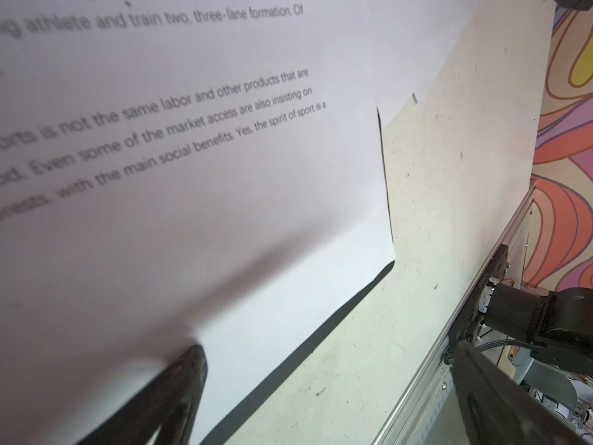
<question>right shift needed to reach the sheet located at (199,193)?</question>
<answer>No.</answer>
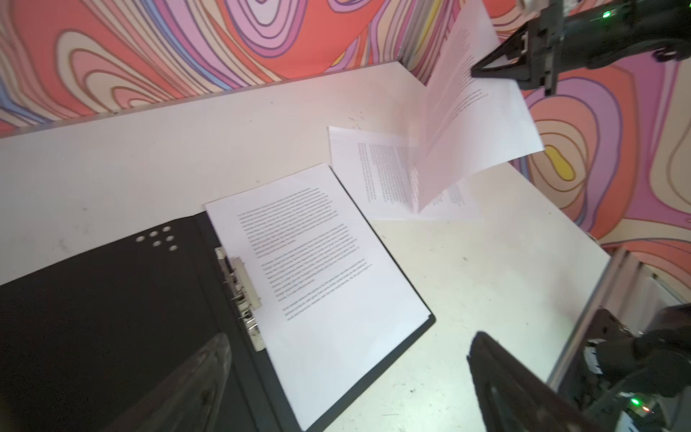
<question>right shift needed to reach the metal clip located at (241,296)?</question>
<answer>No.</answer>
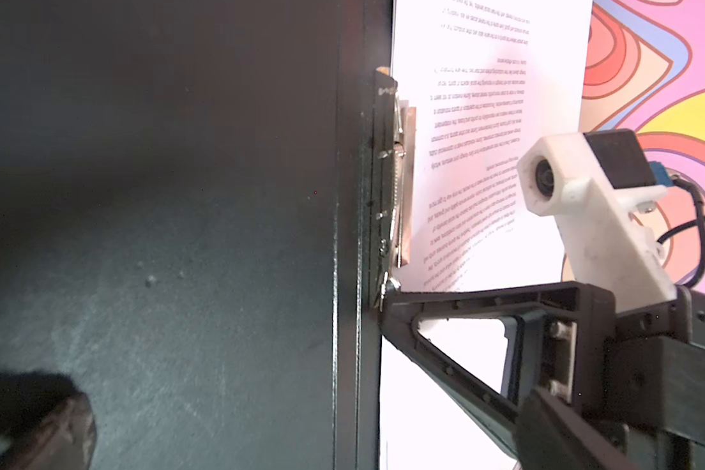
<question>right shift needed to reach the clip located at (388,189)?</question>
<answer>Yes.</answer>
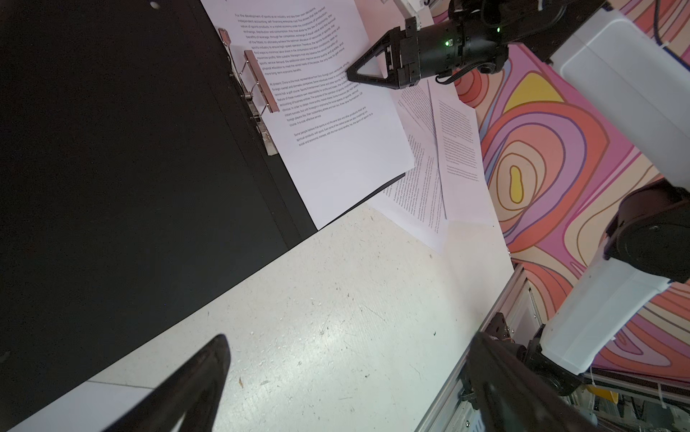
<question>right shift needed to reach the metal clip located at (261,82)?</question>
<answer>No.</answer>
